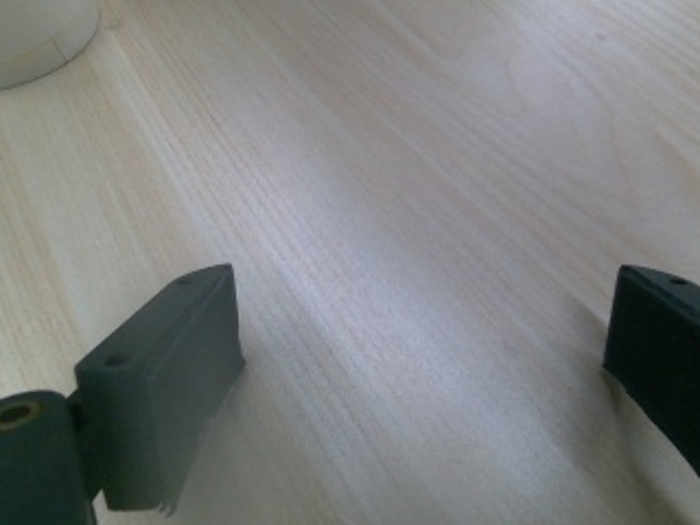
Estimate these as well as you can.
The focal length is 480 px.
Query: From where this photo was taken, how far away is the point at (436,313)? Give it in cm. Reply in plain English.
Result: From the lens, the point at (436,313) is about 10.9 centimeters away.
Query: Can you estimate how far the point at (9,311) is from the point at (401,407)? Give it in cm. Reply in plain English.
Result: A string stretched from the point at (401,407) to the point at (9,311) would measure 9.4 centimeters.
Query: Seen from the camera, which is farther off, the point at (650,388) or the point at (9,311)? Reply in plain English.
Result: Out of the point at (650,388) and the point at (9,311), the one further from the camera is the point at (9,311).
